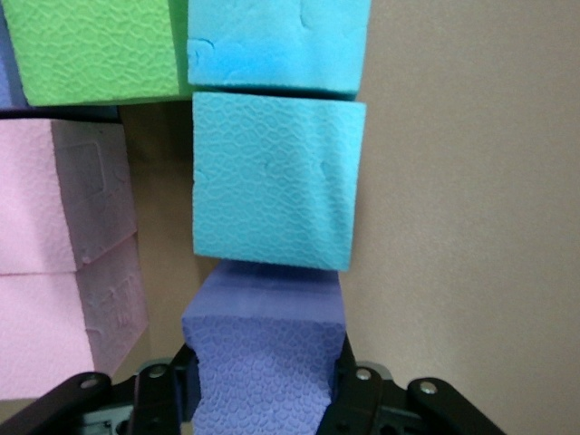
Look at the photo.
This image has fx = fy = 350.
### Which should a helper touch first if told to work through the objects from right to left in this photo, the blue block at 276,159 or the pale pink block at 67,210?
The blue block.

### Would moving the pale pink block at 67,210 rightward in the camera view bring it horizontally closer to the blue block at 276,159?
Yes.

### To pass between the purple block at 265,330 and the green block at 87,52 without going around either, which side of the purple block at 265,330 should the fingers skim past, left or right?
Left.

